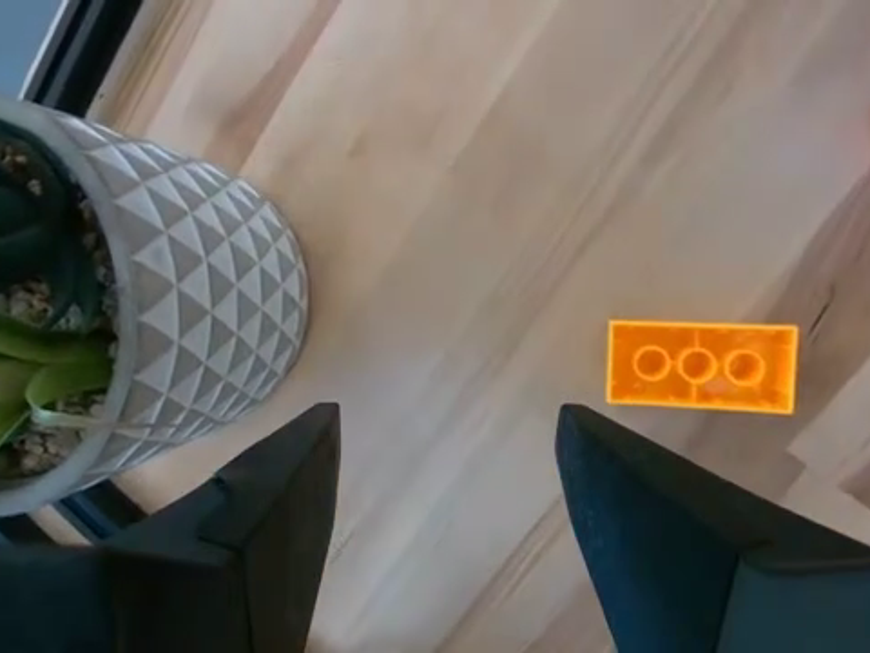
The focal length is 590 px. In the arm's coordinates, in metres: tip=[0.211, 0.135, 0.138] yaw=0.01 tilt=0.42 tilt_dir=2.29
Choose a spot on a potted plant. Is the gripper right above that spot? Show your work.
Potted plant: pixel (165, 271)
Going straight down, the gripper lands at: (525, 366)
Offset right in the image ≈ -0.095 m
Offset up in the image ≈ 0.035 m
Image right, in the arm's axes = (cos(yaw), sin(yaw)) = (cos(0.01), sin(0.01)) = (1.000, 0.010)
Image up, in the arm's axes = (-sin(yaw), cos(yaw)) = (-0.010, 1.000)
Move = offset right × image right + offset up × image up = -0.095 × (1.000, 0.010) + 0.035 × (-0.010, 1.000) = (-0.095, 0.034) m
New position = tip + move = (0.211, 0.135) + (-0.095, 0.034) = (0.116, 0.169) m
Distance to move = √((-0.095)² + 0.034²) = 0.101 m
Lined up (within 0.02 m)? 0.101 ≥ 0.02, so no
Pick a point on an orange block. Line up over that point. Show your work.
Orange block: pixel (702, 365)
Going straight down, the gripper lands at: (525, 366)
Offset right in the image ≈ 0.065 m
Offset up in the image ≈ 0.003 m
Image right, in the arm's axes = (cos(yaw), sin(yaw)) = (cos(0.01), sin(0.01)) = (1.000, 0.010)
Image up, in the arm's axes = (-sin(yaw), cos(yaw)) = (-0.010, 1.000)
Move = offset right × image right + offset up × image up = 0.065 × (1.000, 0.010) + 0.003 × (-0.010, 1.000) = (0.065, 0.004) m
New position = tip + move = (0.211, 0.135) + (0.065, 0.004) = (0.276, 0.139) m
Distance to move = √(0.065² + 0.004²) = 0.065 m
Lined up before moving (within 0.02 m)? 0.065 ≥ 0.02, so no
